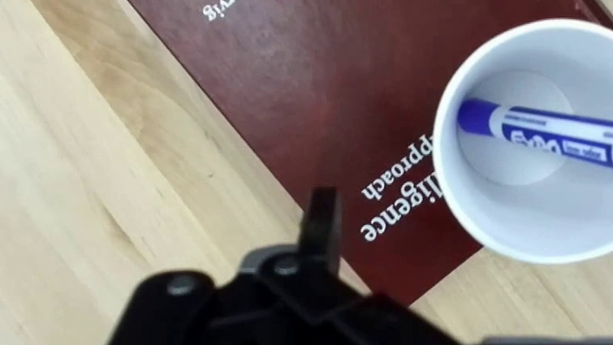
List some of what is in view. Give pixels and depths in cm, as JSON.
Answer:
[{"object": "cup", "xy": [557, 225], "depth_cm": 22.5}, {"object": "marker", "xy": [546, 135], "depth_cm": 20.4}, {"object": "dark red book", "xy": [322, 34], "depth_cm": 31.9}]

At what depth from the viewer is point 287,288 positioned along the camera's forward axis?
4.37 inches

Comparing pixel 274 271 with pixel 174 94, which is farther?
pixel 174 94

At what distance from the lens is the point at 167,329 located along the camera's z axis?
101 millimetres

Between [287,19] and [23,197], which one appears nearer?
[287,19]

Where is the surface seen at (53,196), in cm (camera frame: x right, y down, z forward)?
(-15.5, 1.5, 39.8)

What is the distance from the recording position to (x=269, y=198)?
37.4 centimetres

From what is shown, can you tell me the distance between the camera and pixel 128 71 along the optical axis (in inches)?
14.92

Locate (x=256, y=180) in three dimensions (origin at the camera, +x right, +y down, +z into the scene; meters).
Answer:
(-0.029, 0.005, 0.374)

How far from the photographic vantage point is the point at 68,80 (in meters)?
0.386

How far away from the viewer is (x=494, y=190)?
266mm

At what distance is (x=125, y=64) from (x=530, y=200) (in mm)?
254

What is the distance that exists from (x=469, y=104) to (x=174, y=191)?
0.198 meters

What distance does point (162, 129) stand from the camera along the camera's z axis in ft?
1.246

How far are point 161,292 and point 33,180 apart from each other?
32.2 cm

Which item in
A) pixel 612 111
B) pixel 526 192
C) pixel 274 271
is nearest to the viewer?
pixel 274 271

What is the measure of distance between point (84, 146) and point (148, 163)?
0.133 ft

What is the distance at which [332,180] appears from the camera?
32.8 cm
